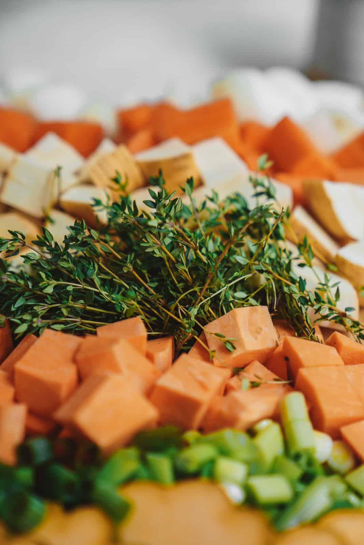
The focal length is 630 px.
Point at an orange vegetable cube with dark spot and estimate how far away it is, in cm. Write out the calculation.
Location: (188, 391)
Endpoints: (159, 419), (214, 366)
Span in the image = √((214 - 159)² + (419 - 366)²) = 76 px
True span ≈ 2.2 cm
Depth = focal length × true span / span in the image = 630 × 2.2 / 76 = 18.2 cm
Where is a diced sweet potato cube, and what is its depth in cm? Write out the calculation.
Location: (107, 411)
Endpoints: (59, 408), (158, 415)
Span in the image = √((158 - 59)² + (415 - 408)²) = 99 px
True span ≈ 2.6 cm
Depth = focal length × true span / span in the image = 630 × 2.6 / 99 = 16.5 cm
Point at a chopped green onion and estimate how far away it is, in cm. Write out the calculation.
Location: (270, 489)
Endpoints: (246, 486), (293, 492)
Span in the image = √((293 - 246)² + (492 - 486)²) = 47 px
True span ≈ 1.2 cm
Depth = focal length × true span / span in the image = 630 × 1.2 / 47 = 16.1 cm
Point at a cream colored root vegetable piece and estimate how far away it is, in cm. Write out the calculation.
Location: (170, 164)
Endpoints: (136, 154), (200, 174)
Span in the image = √((200 - 136)² + (174 - 154)²) = 67 px
True span ≈ 2.8 cm
Depth = focal length × true span / span in the image = 630 × 2.8 / 67 = 26.3 cm
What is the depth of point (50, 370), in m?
0.181
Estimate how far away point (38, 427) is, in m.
0.178
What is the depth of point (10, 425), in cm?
16.8
